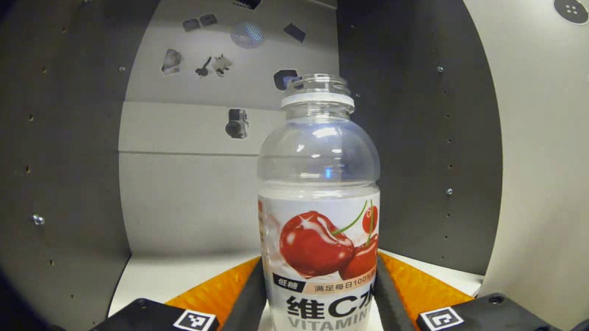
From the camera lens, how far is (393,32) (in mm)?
278

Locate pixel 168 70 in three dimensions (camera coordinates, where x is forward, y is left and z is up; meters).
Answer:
(0.292, 0.193, 0.156)

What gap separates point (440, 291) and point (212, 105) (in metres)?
0.348

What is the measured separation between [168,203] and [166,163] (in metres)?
0.063

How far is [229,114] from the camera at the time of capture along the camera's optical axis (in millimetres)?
329

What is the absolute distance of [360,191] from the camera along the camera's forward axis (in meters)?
0.103

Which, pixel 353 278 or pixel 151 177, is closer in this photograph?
pixel 353 278

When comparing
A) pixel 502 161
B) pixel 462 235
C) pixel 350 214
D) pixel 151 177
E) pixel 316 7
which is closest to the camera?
pixel 350 214

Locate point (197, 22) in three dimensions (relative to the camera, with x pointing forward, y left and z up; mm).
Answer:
(305, 171, 265)

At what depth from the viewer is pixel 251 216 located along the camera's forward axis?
34.5 centimetres

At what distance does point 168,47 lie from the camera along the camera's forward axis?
290 mm

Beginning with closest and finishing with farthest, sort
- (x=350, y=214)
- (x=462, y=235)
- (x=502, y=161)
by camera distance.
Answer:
1. (x=350, y=214)
2. (x=502, y=161)
3. (x=462, y=235)

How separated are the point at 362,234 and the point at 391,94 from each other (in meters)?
0.266

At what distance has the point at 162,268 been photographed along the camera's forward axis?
0.841ft

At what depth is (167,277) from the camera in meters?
0.232

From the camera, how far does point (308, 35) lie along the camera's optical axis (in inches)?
15.37

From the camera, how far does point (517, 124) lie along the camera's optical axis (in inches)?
5.42

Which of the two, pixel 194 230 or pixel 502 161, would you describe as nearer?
pixel 502 161

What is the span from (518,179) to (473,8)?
21.3cm

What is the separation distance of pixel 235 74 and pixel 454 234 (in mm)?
388

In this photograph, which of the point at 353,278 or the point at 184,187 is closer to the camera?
the point at 353,278

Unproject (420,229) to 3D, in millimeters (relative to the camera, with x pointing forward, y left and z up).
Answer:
(253, -153, -93)

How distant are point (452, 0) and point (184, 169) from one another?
43.7 centimetres
